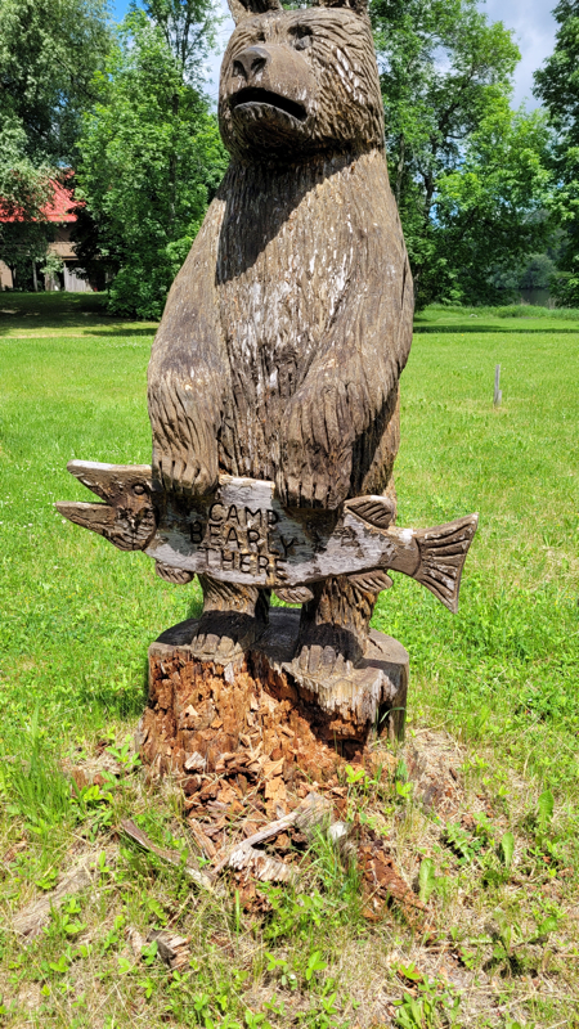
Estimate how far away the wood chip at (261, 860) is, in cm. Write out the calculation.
Edge pixels: (232, 852), (295, 881)
Real size ≈ 19.8 cm
Size in the image = √((295 - 232)² + (881 - 852)²) = 69 px
Focal length ≈ 730 px
Depth = focal length × real size / size in the image = 730 × 19.8 / 69 = 209.5 cm
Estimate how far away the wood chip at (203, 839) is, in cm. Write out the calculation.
Edge pixels: (190, 818), (213, 857)
Real size ≈ 13.5 cm
Size in the image = √((213 - 190)² + (857 - 818)²) = 45 px
Depth = focal length × real size / size in the image = 730 × 13.5 / 45 = 219.0 cm
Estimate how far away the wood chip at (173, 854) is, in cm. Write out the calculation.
Edge pixels: (121, 823), (212, 886)
Real size ≈ 32.5 cm
Size in the image = √((212 - 121)² + (886 - 823)²) = 111 px
Depth = focal length × real size / size in the image = 730 × 32.5 / 111 = 213.7 cm
